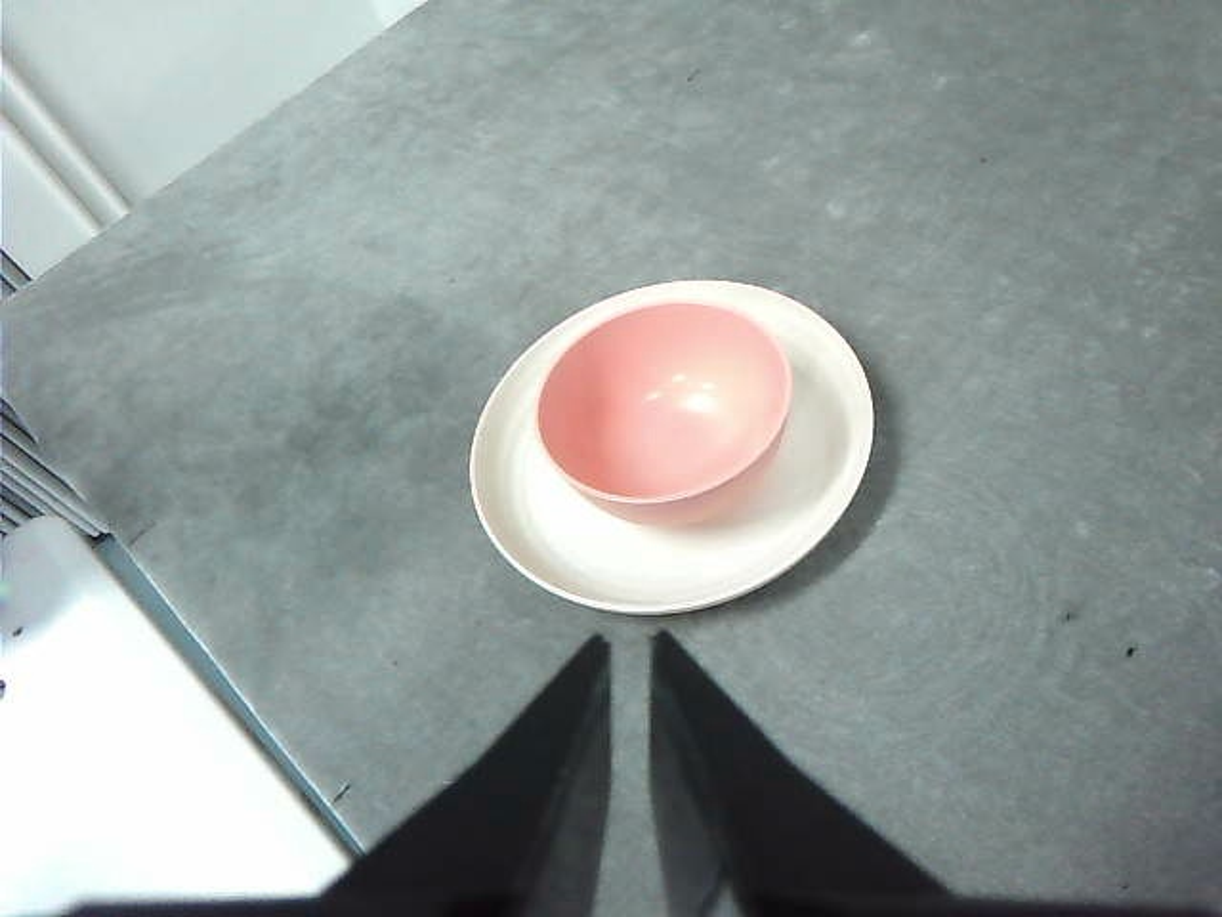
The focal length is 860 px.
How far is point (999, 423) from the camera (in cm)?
40.8
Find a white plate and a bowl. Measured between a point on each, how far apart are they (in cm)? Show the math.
White plate: pixel (604, 562), depth ≈ 40.6 cm
Bowl: pixel (663, 405), depth ≈ 44.0 cm
Offset across the image ≈ 8.2 cm
Depth offset = 44.0 - 40.6 = 3.4 cm
Straight-line distance = √(offset across the image² + depth offset²) = √(8.2² + 3.4²) = 8.9 cm
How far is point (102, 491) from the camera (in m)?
0.528
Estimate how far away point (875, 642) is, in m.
0.359
